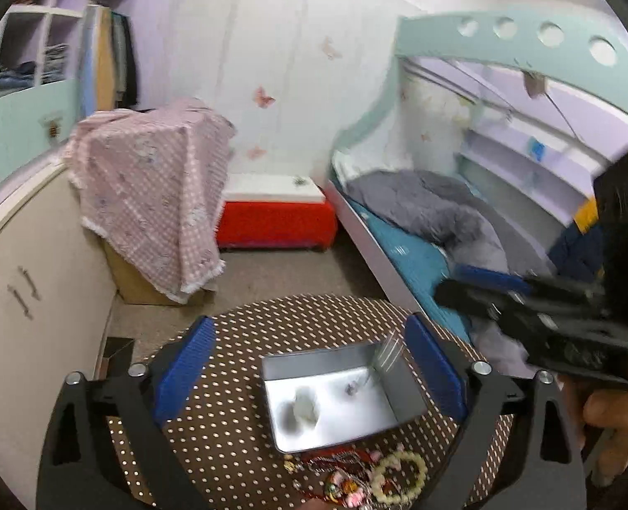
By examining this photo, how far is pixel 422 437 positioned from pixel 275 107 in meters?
1.571

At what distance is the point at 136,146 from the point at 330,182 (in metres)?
1.204

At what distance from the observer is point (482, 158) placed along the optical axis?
1.591m

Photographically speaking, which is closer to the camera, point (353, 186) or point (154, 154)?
point (154, 154)

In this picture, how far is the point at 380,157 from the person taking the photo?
1686 mm

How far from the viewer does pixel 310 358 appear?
9.09 inches

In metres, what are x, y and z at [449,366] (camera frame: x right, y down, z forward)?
(0.047, 0.039, 0.074)

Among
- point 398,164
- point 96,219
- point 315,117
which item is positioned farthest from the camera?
point 398,164

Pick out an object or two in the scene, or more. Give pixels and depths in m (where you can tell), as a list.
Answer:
- beige cabinet [30,280]
- round brown polka-dot table [225,442]: 0.189 m
- pale jade pendant [304,407]
- grey duvet [432,214]: 1.134 m
- thin chain necklace [385,351]

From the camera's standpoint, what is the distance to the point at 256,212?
52.20 inches

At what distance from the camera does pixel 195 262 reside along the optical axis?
82.8 centimetres

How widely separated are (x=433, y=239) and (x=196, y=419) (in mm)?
1207

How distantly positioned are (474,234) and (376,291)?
0.687 meters

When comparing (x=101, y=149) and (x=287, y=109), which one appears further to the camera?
(x=287, y=109)

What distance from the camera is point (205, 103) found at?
115.6 cm

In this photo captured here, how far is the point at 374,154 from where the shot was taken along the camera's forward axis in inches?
65.32

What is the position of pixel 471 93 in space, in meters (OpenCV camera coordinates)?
(1.257, -1.270, 1.444)

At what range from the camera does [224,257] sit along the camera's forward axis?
142.1 cm
